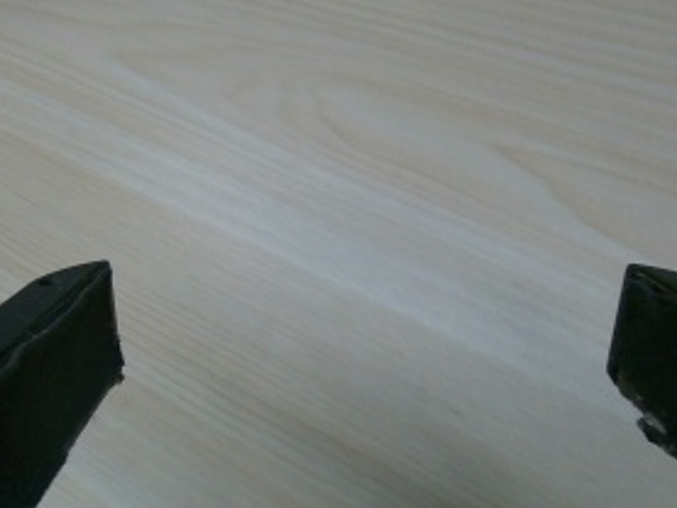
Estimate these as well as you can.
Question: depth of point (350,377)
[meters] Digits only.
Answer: 0.15

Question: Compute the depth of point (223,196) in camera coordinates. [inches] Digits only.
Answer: 7

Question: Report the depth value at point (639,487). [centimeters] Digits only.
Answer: 13

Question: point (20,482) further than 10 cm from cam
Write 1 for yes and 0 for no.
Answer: 0

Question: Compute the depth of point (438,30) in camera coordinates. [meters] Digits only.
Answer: 0.21

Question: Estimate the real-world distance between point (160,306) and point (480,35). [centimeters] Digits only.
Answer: 16

